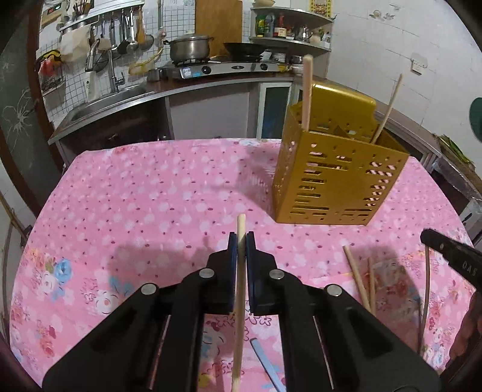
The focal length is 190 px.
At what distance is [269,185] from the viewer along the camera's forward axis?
11.28 inches

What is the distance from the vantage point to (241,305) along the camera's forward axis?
102mm

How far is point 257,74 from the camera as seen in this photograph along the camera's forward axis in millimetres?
1016

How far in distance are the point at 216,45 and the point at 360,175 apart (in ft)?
5.01

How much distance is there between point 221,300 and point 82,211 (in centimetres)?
29.5

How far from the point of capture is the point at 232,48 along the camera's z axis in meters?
0.99

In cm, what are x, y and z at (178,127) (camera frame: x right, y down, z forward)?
(-33.7, -35.3, 93.2)

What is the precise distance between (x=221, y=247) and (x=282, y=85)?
125.8 cm

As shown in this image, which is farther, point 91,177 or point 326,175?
point 91,177

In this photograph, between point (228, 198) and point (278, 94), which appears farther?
point (278, 94)

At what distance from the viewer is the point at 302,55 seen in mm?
1398

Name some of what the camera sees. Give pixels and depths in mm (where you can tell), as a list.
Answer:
- utensil holder [337,181]: 185 mm
- thinner leaning chopstick [389,108]
- thicker upright chopstick [306,93]: 114 mm
- pink floral tablecloth [151,196]: 255 mm
- pale blue flat handle [268,365]

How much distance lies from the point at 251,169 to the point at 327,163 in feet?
0.51

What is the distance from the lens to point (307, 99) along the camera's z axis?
0.392ft

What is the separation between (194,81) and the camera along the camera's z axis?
0.83 metres

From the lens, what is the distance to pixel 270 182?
0.29 meters

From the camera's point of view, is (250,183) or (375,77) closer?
(250,183)

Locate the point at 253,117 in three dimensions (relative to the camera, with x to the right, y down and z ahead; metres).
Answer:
(0.086, -0.510, 1.204)
